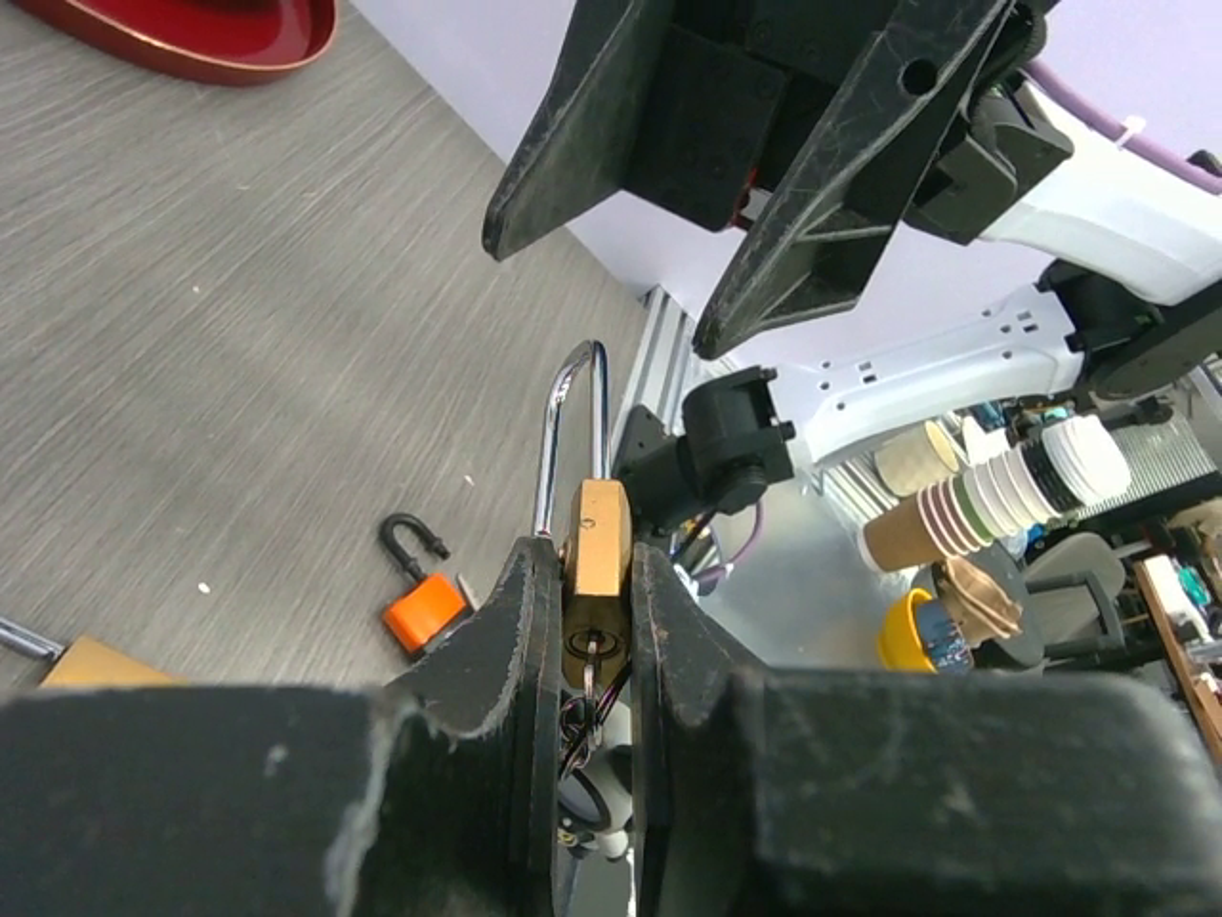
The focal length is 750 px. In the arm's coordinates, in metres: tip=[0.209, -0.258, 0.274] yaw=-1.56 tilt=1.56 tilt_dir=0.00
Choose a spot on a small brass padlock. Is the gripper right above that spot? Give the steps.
Small brass padlock: at (598, 556)
Spot straight below the gripper: (161, 808)
Gap right in the picture: about -0.014 m (as if seen from straight overhead; perspective puts the point's pixel right of the landing spot)
Gap up in the picture: about -0.015 m (as if seen from straight overhead; perspective puts the point's pixel above the landing spot)
Picture right, in the arm's axes = (cos(yaw), sin(yaw)) = (cos(-1.56), sin(-1.56)) = (0.011, -1.000)
Picture up, in the arm's axes = (-sin(yaw), cos(yaw)) = (1.000, 0.011)
Move = gap right * picture right + gap up * picture up = -0.014 * (0.011, -1.000) + (-0.015) * (1.000, 0.011) = (-0.015, 0.014) m
Goal = tip + move = (0.209, -0.258) + (-0.015, 0.014) = (0.194, -0.244) m
Distance to move = sqrt((-0.015)^2 + 0.014^2) = 0.021 m
Lined up (within 0.02 m)? 0.021 >= 0.02, so no
